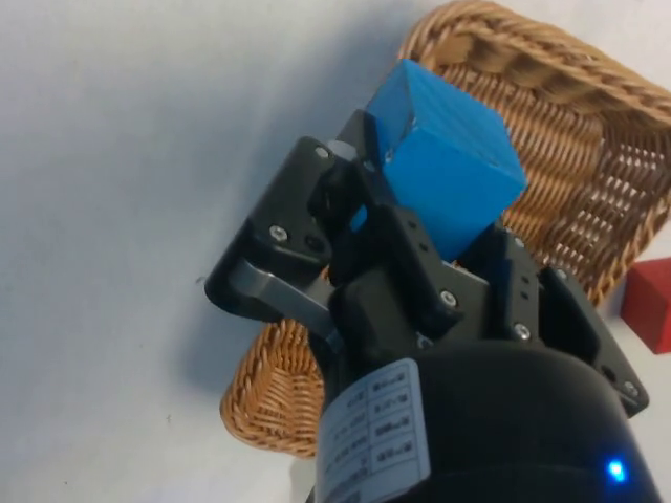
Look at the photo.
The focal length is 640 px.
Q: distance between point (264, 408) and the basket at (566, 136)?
25.5 cm
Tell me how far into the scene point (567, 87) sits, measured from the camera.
34.4 cm
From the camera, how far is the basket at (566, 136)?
38.6 cm
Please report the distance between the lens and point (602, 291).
39.3 cm
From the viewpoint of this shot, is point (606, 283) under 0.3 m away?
no
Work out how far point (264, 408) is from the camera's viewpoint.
42.0 cm
